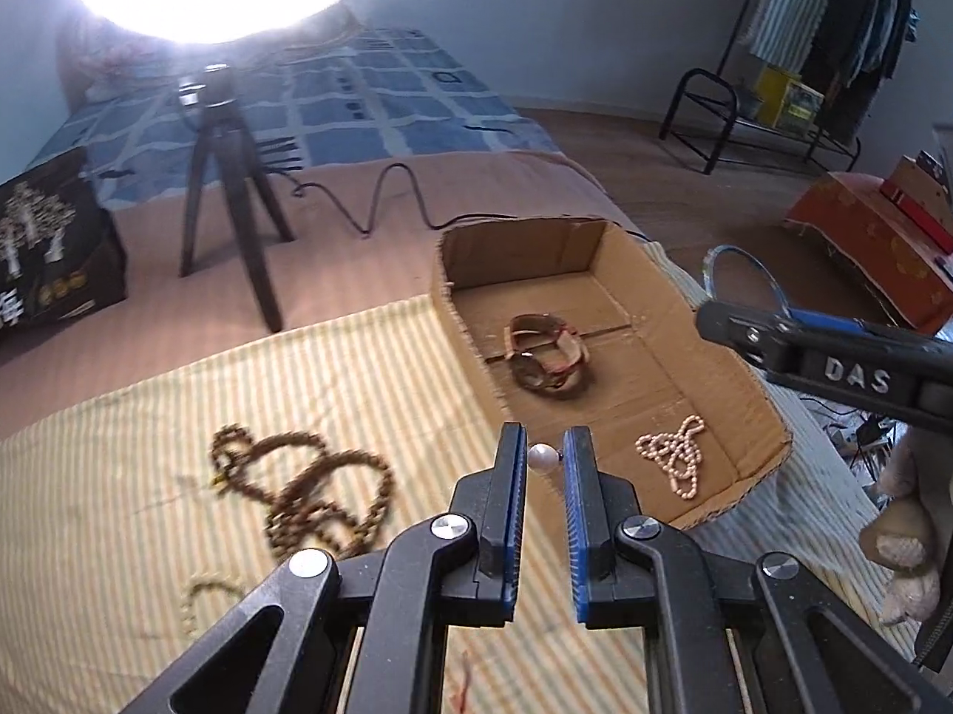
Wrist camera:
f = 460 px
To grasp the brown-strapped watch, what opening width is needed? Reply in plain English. The real width of the brown-strapped watch is roughly 0.060 metres.
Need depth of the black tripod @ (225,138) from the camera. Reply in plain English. Relative to the camera, the black tripod @ (225,138) sits at a depth of 0.240 metres.
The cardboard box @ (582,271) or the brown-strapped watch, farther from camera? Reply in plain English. Depth comparison of the cardboard box @ (582,271) and the brown-strapped watch: the farther is the cardboard box.
